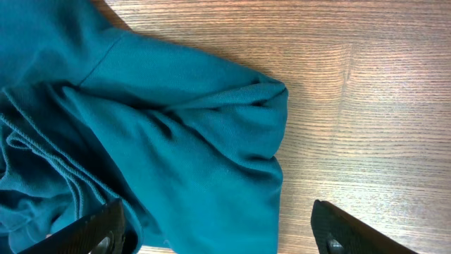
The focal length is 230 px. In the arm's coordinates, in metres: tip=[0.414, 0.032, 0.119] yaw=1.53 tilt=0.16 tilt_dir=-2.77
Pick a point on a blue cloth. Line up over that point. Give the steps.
Blue cloth: at (143, 123)
Going straight down, the gripper lands at: (231, 142)
Offset right in the picture ≈ -0.072 m
Offset up in the picture ≈ 0.011 m
Picture right, in the arm's axes = (cos(yaw), sin(yaw)) = (cos(1.53), sin(1.53)) = (0.041, 0.999)
Picture up, in the arm's axes = (-sin(yaw), cos(yaw)) = (-0.999, 0.041)
Move = offset right × picture right + offset up × picture up = -0.072 × (0.041, 0.999) + 0.011 × (-0.999, 0.041) = (-0.014, -0.071) m
Goal = tip + move = (0.414, 0.032) + (-0.014, -0.071) = (0.400, -0.039) m
Distance to move = √((-0.014)² + (-0.071)²) = 0.072 m
Lined up before the move (within 0.02 m)? 0.072 ≥ 0.02, so no
